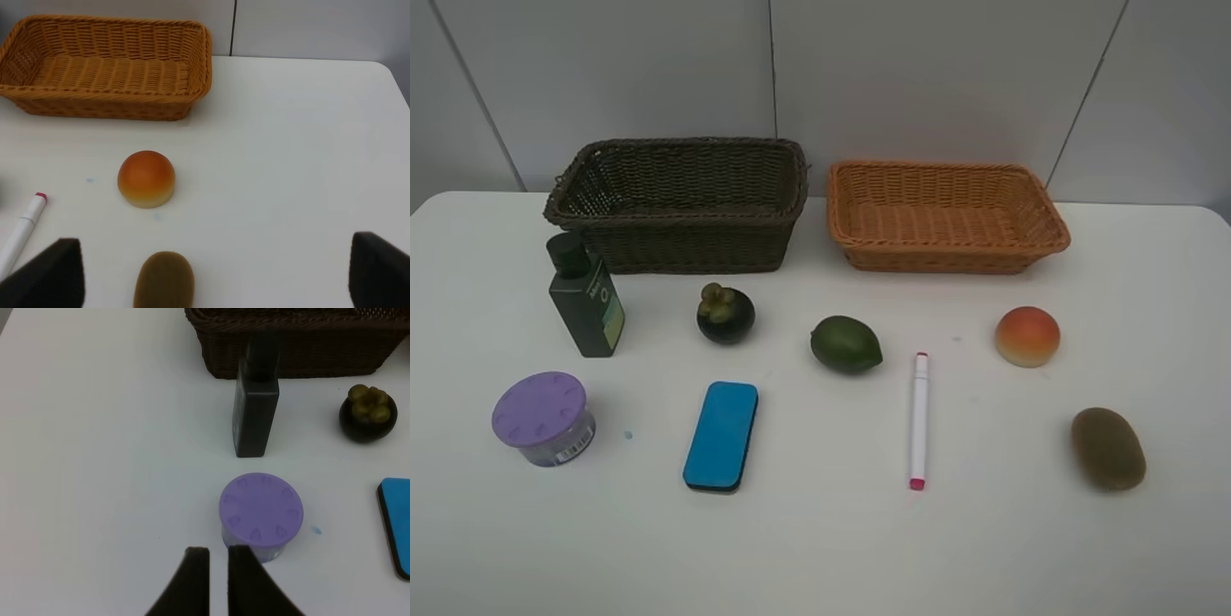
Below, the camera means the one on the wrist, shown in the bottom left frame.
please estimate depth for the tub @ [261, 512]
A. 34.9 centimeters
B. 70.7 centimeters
A. 34.9 centimeters
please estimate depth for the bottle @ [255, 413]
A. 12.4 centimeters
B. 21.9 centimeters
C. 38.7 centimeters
C. 38.7 centimeters
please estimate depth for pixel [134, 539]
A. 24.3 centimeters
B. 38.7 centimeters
B. 38.7 centimeters
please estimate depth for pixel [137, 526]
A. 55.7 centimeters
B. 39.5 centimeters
B. 39.5 centimeters
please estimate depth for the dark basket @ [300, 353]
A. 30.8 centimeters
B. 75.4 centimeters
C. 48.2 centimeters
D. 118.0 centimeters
C. 48.2 centimeters
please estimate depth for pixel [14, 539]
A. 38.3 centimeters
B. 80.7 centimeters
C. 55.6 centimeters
A. 38.3 centimeters
